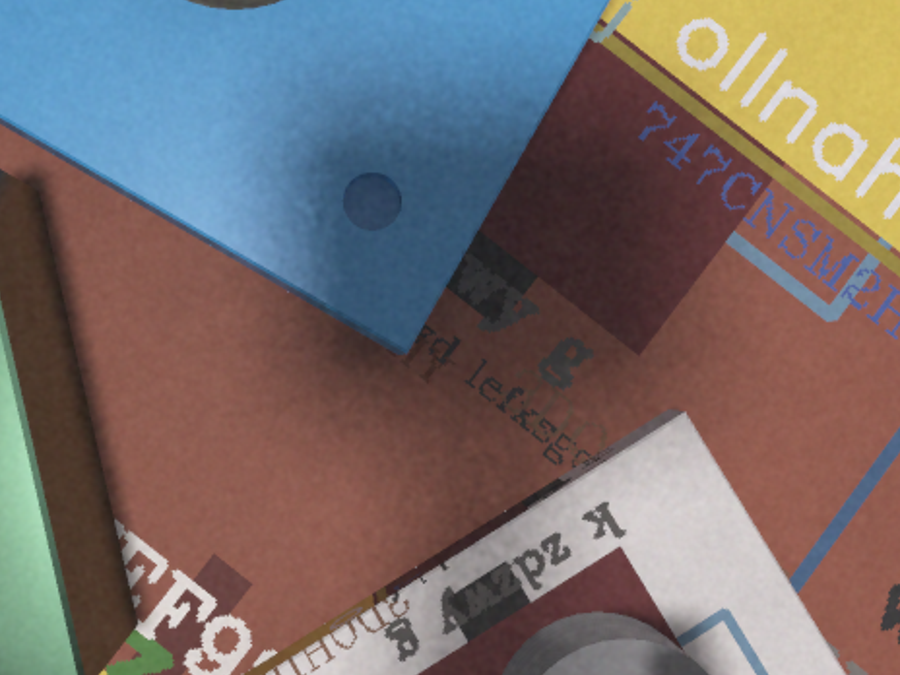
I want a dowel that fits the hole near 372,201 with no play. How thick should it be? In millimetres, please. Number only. 9
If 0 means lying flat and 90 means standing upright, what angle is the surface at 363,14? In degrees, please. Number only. 0
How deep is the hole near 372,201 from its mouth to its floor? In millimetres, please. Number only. 5
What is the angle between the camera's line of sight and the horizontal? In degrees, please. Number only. 84
